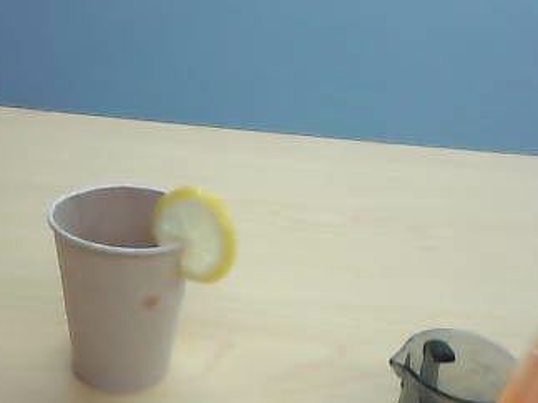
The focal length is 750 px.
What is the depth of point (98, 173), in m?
0.646
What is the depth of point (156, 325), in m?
0.387
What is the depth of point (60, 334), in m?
0.444
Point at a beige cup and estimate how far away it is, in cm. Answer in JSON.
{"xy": [125, 286], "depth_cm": 36.3}
